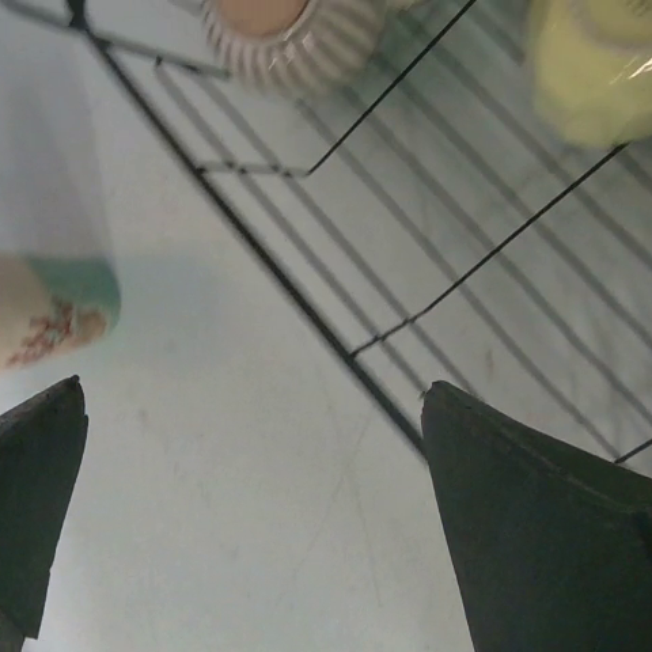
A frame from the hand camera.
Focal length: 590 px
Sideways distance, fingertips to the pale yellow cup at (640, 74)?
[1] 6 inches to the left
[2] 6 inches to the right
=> 2
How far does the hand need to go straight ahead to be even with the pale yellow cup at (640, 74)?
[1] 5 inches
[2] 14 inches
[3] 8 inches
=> 1
